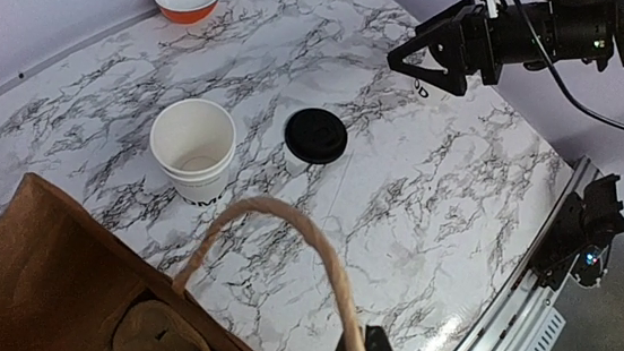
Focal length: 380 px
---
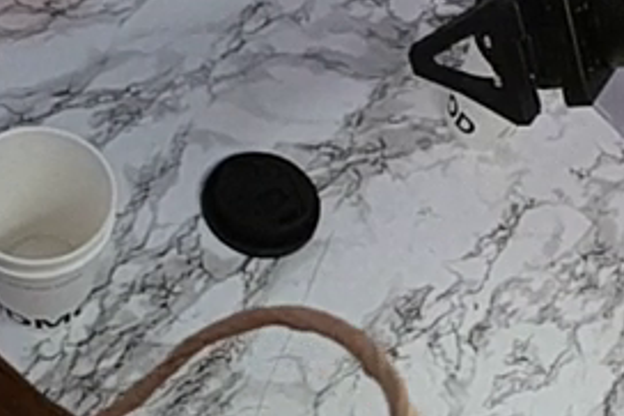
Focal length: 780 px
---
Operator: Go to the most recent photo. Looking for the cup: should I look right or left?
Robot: left
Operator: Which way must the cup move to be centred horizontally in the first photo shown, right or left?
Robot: right
